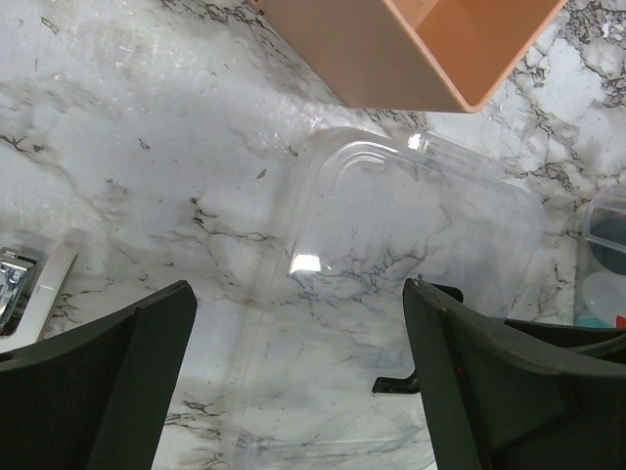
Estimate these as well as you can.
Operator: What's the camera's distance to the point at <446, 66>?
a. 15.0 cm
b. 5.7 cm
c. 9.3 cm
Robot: a
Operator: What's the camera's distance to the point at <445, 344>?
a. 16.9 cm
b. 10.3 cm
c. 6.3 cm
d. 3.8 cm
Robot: b
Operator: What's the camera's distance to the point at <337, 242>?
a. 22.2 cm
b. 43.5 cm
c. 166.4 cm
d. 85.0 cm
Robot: a
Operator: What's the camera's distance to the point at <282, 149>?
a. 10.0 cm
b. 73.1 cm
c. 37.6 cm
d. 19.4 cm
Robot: d
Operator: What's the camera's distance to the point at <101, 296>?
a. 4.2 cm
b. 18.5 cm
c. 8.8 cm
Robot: b
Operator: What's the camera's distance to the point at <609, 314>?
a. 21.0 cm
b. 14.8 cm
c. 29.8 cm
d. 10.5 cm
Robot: c
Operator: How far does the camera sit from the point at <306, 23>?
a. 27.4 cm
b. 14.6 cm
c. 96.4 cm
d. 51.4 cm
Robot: b
